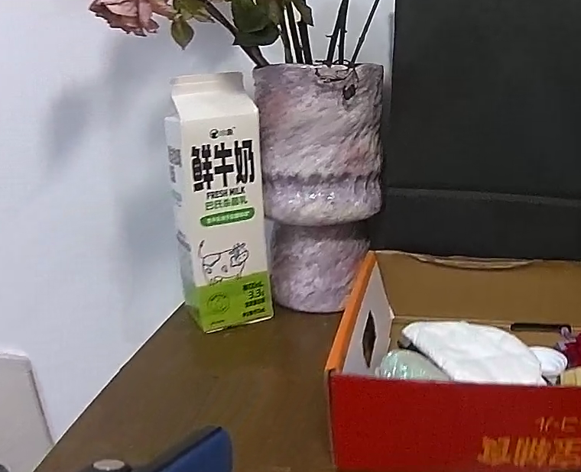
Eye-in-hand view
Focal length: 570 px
If you measured straight from the spot at (143, 453) to the spot at (384, 5) with a ruler, what would you get? I need it in millimeters. Roughly is fine. Leave out the unit.
=> 486
Tell me how far into the scene the spot at (384, 5) sits, measured from the camera. I need it in millimeters. Roughly is fine. Leave out the unit.
=> 572
Compare the depth of the spot at (438, 169) and the spot at (142, 147); which is closer to the camera?
=> spot at (438, 169)
Tell which is farther away: the spot at (427, 14) or the spot at (143, 453).
=> spot at (427, 14)
How far does the spot at (333, 438) lie from the point of view of this shot? I need it in millimeters. Roughly is fine. Leave out the unit.
=> 317
